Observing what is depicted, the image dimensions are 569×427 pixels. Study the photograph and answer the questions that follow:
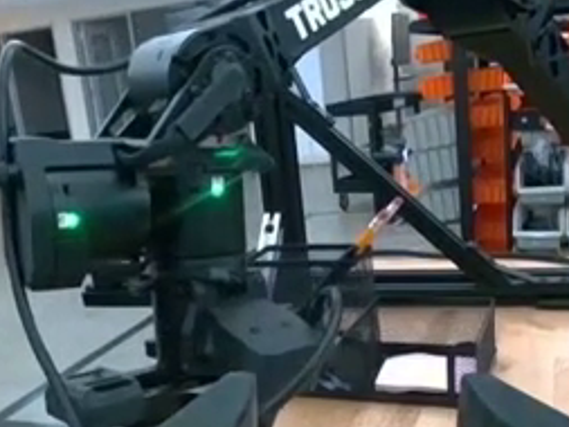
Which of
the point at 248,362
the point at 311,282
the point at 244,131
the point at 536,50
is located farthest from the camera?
the point at 311,282

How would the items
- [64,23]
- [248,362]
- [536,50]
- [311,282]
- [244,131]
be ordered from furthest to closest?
[64,23] > [311,282] > [536,50] > [244,131] > [248,362]

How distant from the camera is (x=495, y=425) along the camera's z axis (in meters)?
0.086

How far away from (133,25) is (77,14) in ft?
1.301

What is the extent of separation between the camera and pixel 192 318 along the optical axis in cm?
40.0

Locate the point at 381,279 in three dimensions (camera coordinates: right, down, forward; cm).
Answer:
(10.9, 7.6, 81.6)

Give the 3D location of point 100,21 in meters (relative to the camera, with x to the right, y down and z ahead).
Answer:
(-1.266, -1.308, 5.116)

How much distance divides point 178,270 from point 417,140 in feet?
8.510

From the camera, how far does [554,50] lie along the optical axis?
585 mm

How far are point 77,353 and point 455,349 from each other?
2.760 metres

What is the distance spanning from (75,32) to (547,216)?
150.98 inches

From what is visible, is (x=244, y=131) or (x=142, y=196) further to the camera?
(x=244, y=131)

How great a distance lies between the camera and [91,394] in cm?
36.4

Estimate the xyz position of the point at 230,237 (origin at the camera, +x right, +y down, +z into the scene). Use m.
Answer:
(-0.030, 0.014, 0.408)

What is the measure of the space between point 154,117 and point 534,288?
47.2cm

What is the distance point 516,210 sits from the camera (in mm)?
2426

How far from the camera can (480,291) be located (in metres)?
0.745

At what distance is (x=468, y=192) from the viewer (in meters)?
2.660

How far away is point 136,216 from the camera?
1.252 feet

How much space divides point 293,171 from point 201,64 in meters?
0.402

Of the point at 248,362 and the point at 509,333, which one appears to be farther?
the point at 509,333

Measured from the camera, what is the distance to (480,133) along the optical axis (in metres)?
2.622

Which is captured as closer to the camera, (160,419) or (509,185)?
(160,419)
